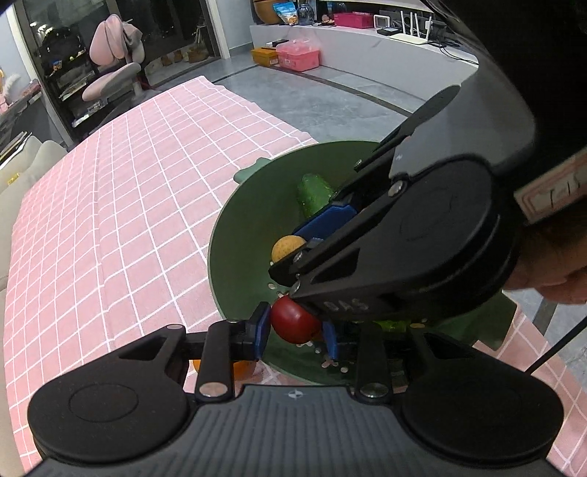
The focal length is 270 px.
The depth of pixel (405, 96) exceeds that of pixel (174, 105) by 26.8 inches.
Comparing the green perforated bowl at (235, 235) with the red tomato at (294, 319), the nearer to the camera is the red tomato.
Between pixel (243, 252) and pixel (336, 119), the lens is nearest to pixel (243, 252).
